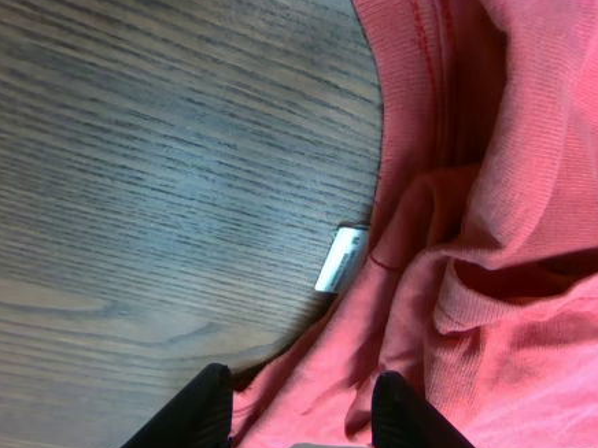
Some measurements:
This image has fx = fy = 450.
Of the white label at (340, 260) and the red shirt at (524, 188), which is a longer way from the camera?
The white label.
